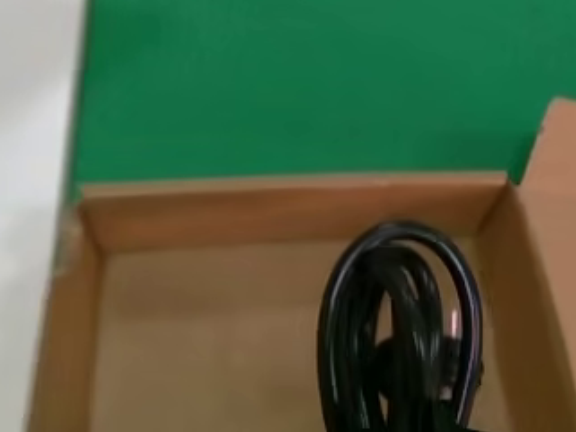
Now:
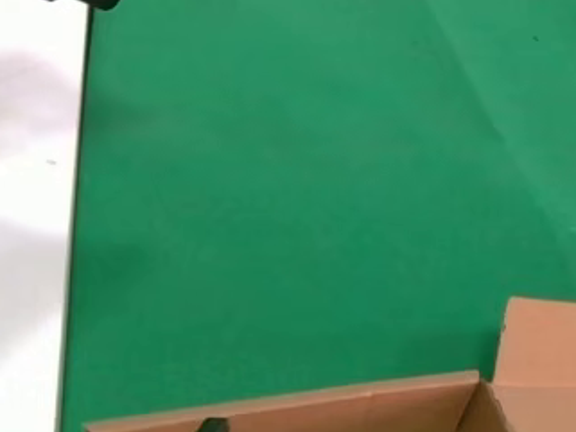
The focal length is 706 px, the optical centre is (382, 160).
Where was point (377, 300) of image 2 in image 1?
[410, 90]
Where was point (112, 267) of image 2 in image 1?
[128, 32]
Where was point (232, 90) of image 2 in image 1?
out of view
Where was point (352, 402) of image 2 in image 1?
[364, 189]
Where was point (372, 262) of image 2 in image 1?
[409, 50]
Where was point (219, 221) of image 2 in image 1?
out of view
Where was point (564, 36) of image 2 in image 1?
out of view
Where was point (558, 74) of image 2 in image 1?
out of view
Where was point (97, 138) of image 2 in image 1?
out of view
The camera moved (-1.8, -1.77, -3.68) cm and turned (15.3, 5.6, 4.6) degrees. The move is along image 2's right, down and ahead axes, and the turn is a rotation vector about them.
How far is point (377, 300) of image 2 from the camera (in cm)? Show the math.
Match in image 1: (410, 90)
Lens distortion: small
Without the rotation = (410, 90) rotated by (-15.3, -5.6, -4.6) degrees = (342, 281)
Parallax in x = 342 - 377 = -35 px
Pixels from centre = 342 - 382 = -40 px
Depth = (focal length * move right - pixels from centre * move ahead) / parallax = (706 * (-1.8) - (-40) * (-3.68)) / (-35) = (-1270.8 - 147.2) / (-35) = -1418 / (-35) = 40.5 cm
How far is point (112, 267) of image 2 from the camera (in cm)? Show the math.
Match in image 1: (128, 32)
Lens distortion: small
Without the rotation = (128, 32) rotated by (-15.3, -5.6, -4.6) degrees = (47, 245)
Parallax in x = 47 - 112 = -65 px
Pixels from centre = 47 - 382 = -335 px
Depth = (focal length * move right - pixels from centre * move ahead) / parallax = (706 * (-1.8) - (-335) * (-3.68)) / (-65) = (-1270.8 - 1232.8) / (-65) = -2503.6 / (-65) = 38.5 cm
